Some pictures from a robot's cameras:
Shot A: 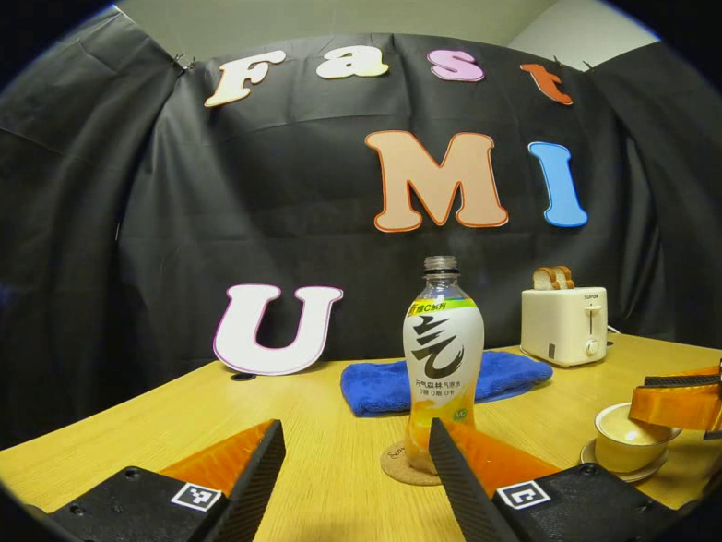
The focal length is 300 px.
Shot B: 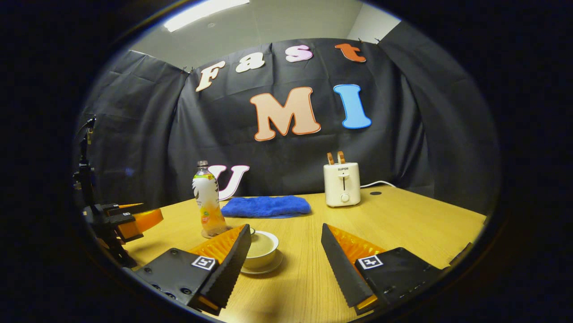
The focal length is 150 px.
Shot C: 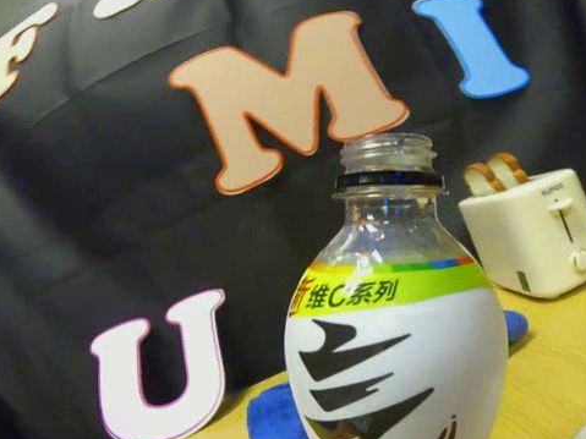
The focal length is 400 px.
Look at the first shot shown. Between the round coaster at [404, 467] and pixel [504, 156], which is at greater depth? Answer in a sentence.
Out of the round coaster at [404, 467] and pixel [504, 156], the one further from the camera is pixel [504, 156].
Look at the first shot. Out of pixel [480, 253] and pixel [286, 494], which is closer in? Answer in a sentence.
Weighing pixel [480, 253] against pixel [286, 494] for camera distance, the nearer is pixel [286, 494].
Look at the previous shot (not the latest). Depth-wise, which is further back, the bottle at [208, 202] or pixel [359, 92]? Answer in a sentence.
When the bottle at [208, 202] and pixel [359, 92] are compared by camera distance, the farther is pixel [359, 92].
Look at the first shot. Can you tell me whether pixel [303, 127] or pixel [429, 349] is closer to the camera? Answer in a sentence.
Comparing how far pixel [303, 127] and pixel [429, 349] are from the camera, the nearer is pixel [429, 349].
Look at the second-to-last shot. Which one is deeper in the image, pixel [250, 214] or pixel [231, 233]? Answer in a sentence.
Measured from the camera, the farther of pixel [231, 233] and pixel [250, 214] is pixel [250, 214].
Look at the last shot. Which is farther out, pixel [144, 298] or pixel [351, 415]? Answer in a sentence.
Of the two, pixel [144, 298] and pixel [351, 415], the farther is pixel [144, 298].
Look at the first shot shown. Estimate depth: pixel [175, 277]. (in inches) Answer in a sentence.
The camera's distance to pixel [175, 277] comes out to 26.3 inches.
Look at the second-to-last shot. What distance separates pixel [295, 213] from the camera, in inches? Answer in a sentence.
Pixel [295, 213] lies at roughly 17.7 inches from the camera.
